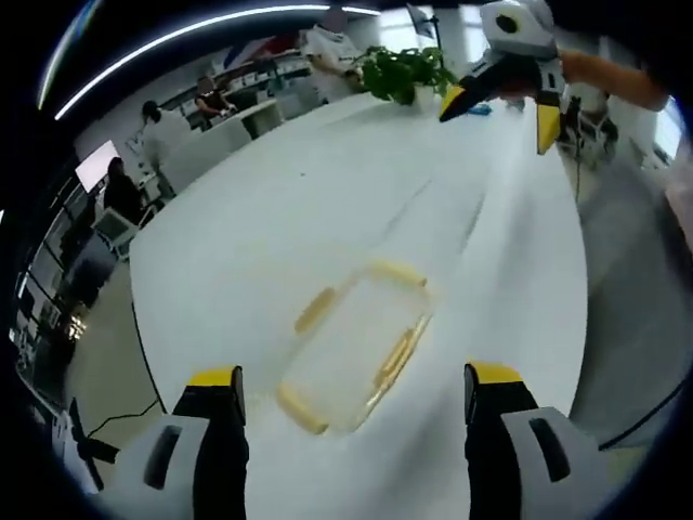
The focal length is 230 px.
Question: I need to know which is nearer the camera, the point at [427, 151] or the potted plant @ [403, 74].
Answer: The point at [427, 151], by the look of it.

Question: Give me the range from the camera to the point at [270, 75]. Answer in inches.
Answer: The camera is 133.2 inches from the point at [270, 75].

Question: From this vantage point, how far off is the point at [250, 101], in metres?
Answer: Approximately 3.506 metres.

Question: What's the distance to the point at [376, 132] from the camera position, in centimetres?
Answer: It's about 61.2 centimetres away.

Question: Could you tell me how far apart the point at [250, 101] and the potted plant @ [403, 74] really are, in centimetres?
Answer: Approximately 452.8 centimetres.

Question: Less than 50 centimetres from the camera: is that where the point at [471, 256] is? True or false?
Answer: true

